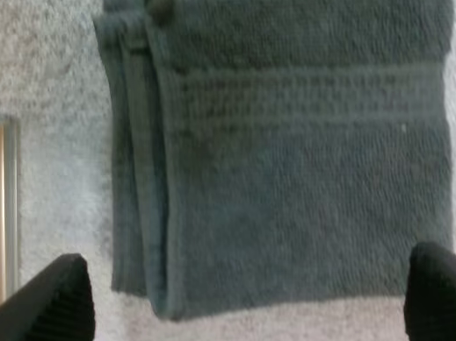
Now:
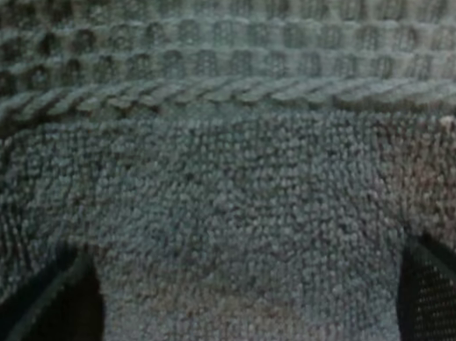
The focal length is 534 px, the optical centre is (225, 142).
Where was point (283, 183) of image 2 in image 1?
[328, 161]
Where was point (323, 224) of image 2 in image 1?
[346, 177]
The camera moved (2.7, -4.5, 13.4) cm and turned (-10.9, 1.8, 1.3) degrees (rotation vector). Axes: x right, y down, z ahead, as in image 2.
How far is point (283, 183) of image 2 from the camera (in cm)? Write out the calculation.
Same point in image 1: (328, 161)
Lens distortion: small
Without the rotation = (328, 161) rotated by (10.9, -1.8, -1.3) degrees = (311, 57)
Shift in y = 57 - 183 = -126 px
Pixels from centre = 57 - 142 = -85 px
Depth = (focal length * move down - pixels from centre * move ahead) / shift = (534 * (-4.5) - (-85) * 13.4) / (-126) = (-2403 - (-1139)) / (-126) = -1264 / (-126) = 10.0 cm
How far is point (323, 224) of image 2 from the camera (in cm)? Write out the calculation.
Same point in image 1: (346, 177)
Lens distortion: small
Without the rotation = (346, 177) rotated by (10.9, -1.8, -1.3) degrees = (329, 73)
Shift in y = 73 - 224 = -151 px
Pixels from centre = 73 - 142 = -69 px
Depth = (focal length * move down - pixels from centre * move ahead) / shift = (534 * (-4.5) - (-69) * 13.4) / (-151) = (-2403 - (-924.6)) / (-151) = -1478.4 / (-151) = 9.8 cm
